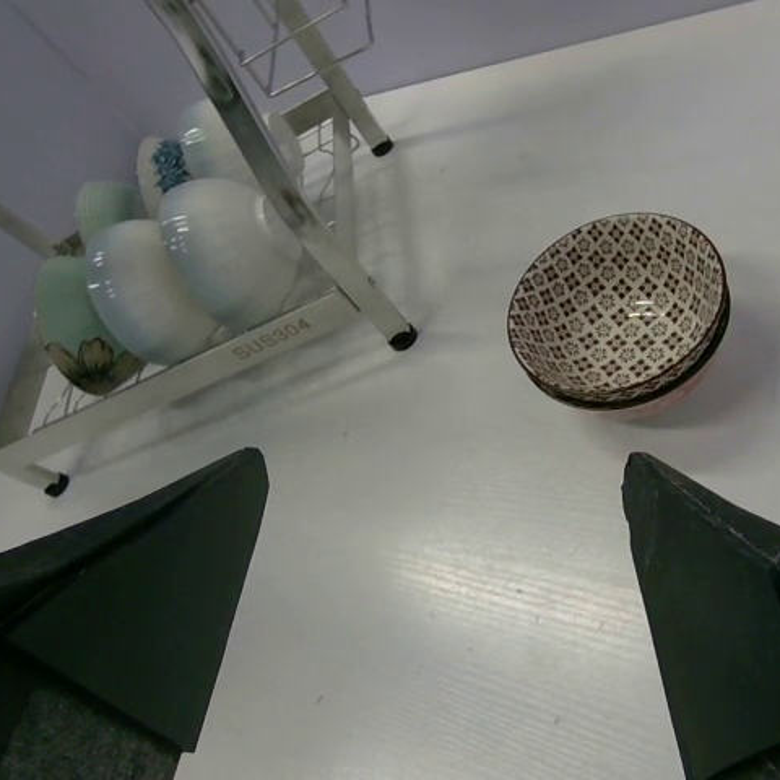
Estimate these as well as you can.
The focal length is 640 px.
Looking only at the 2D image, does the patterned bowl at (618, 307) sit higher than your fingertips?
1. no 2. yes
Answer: 2
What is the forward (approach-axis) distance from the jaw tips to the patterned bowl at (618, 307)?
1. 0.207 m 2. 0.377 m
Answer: 1
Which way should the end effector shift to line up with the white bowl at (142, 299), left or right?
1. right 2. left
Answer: 2
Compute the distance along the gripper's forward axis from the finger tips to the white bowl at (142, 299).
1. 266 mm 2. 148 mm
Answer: 1
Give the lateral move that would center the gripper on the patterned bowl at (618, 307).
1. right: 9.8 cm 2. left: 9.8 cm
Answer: 1
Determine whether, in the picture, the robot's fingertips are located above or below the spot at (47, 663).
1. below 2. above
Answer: 2
